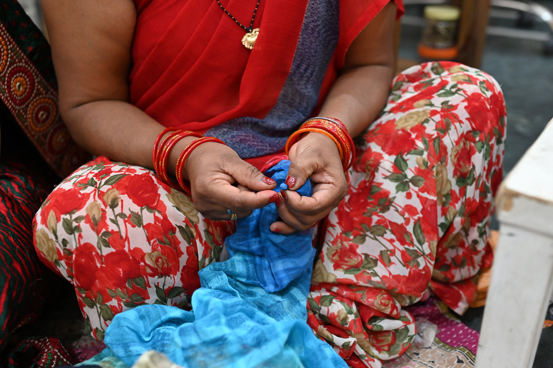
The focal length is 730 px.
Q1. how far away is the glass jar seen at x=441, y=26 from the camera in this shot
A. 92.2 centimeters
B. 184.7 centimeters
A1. B

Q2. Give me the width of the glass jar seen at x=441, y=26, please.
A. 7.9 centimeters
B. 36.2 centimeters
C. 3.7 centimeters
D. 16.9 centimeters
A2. A

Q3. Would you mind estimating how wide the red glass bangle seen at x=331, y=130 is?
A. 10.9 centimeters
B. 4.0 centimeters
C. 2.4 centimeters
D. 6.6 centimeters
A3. D

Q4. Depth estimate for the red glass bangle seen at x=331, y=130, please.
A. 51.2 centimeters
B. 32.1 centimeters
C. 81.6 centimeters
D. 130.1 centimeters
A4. C

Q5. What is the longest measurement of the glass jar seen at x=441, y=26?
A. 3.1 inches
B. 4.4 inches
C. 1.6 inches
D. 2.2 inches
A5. B

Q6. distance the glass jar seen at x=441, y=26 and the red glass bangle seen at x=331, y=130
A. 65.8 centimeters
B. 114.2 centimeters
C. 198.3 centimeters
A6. B

